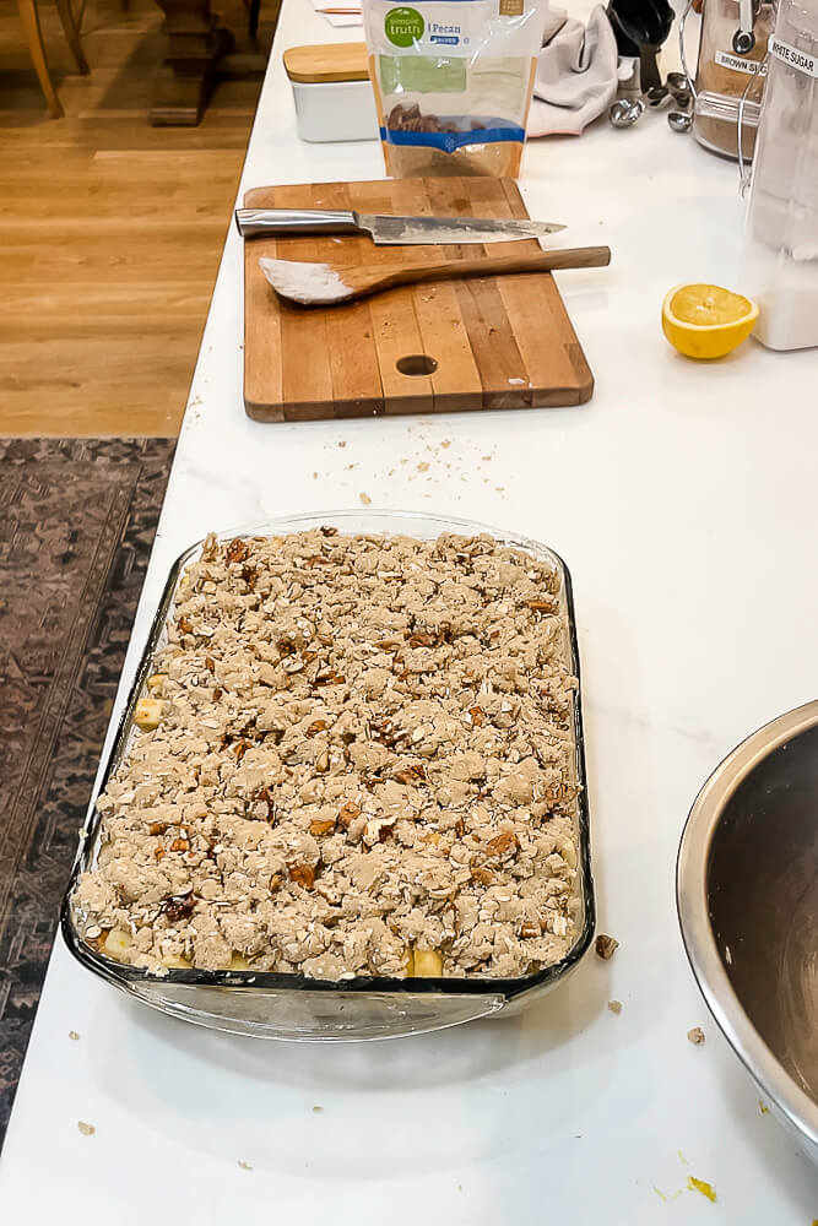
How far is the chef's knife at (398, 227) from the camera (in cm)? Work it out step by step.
Edges: (235, 217), (556, 233)
Real size across the view ~ 36.2 cm
Size in pixels = sqrt((556 - 235)**2 + (233 - 217)**2) = 321 px
Focal length ~ 1040 px
Distance = focal length * real size / size in pixels = 1040 * 36.2 / 321 = 117.3 cm
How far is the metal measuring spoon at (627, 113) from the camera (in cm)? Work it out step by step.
Edges: (610, 112), (645, 112)
Real size across the view ~ 4.9 cm
Size in pixels = 645 - 610 = 35 px
Distance = focal length * real size / size in pixels = 1040 * 4.9 / 35 = 145.6 cm
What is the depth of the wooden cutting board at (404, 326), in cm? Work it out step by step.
Edges: (243, 361), (588, 361)
Real size across the view ~ 33.8 cm
Size in pixels = 588 - 243 = 345 px
Distance = focal length * real size / size in pixels = 1040 * 33.8 / 345 = 101.9 cm
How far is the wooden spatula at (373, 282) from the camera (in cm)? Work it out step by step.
Edges: (264, 280), (608, 266)
Real size across the view ~ 35.8 cm
Size in pixels = sqrt((608 - 264)**2 + (280 - 266)**2) = 344 px
Distance = focal length * real size / size in pixels = 1040 * 35.8 / 344 = 108.2 cm
